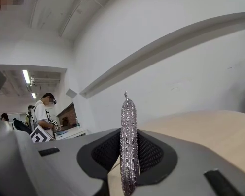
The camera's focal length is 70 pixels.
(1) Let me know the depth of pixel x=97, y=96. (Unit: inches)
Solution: 54.3 in
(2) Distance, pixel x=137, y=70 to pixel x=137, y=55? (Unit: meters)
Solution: 0.186 m
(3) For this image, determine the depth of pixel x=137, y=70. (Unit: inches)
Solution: 32.8 in
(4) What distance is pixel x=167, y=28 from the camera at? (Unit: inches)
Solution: 16.7 in
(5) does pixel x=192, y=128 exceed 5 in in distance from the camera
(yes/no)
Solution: yes
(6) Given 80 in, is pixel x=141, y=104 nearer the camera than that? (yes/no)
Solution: yes
